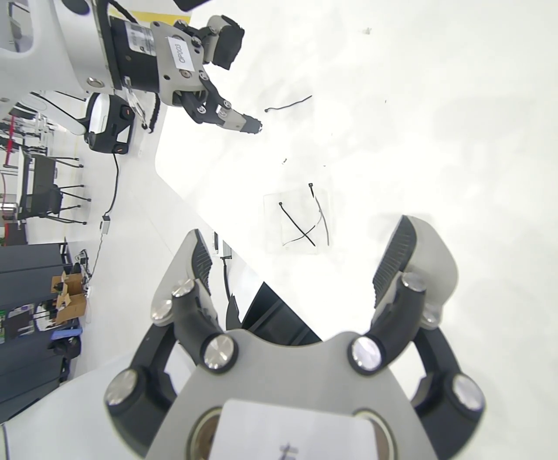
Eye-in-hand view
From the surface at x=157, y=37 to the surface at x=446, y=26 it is 12.2 inches.
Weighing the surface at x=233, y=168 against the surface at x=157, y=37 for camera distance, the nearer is the surface at x=157, y=37.
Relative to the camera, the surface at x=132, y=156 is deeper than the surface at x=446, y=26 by 86.4 inches.
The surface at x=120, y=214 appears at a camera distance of 104.7 inches.
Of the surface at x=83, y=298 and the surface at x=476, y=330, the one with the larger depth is the surface at x=83, y=298.
